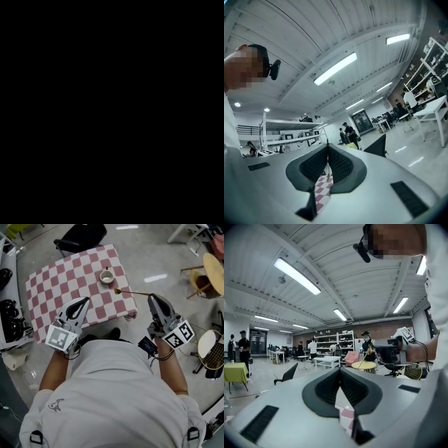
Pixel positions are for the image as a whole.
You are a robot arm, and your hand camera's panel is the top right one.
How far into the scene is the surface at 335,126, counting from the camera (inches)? Approximately 199.4 inches.
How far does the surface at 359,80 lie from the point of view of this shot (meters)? Maybe 2.764 meters.
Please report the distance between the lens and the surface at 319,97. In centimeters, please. Around 278.2 centimeters.
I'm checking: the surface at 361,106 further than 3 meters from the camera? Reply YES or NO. YES
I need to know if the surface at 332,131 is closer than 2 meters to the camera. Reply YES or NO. NO
